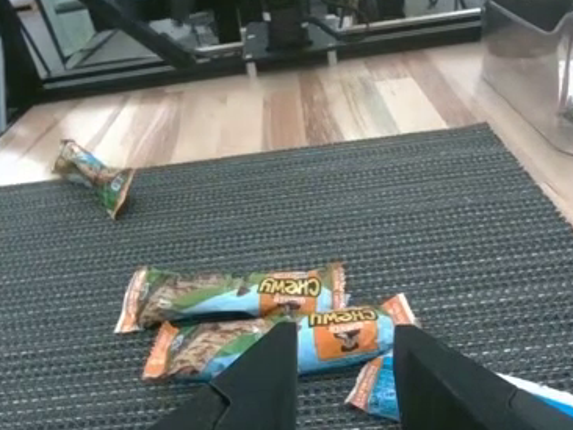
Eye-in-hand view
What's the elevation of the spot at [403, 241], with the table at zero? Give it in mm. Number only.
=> 0
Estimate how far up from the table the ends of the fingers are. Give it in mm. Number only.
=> 119
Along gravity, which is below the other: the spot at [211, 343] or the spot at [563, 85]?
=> spot at [211, 343]
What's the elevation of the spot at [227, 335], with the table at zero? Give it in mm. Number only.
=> 21
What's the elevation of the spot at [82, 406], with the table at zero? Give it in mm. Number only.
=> 0
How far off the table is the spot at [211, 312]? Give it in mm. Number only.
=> 17
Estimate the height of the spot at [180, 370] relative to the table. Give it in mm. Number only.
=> 18
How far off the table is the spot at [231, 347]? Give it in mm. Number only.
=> 20
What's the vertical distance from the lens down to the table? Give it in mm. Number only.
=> 198
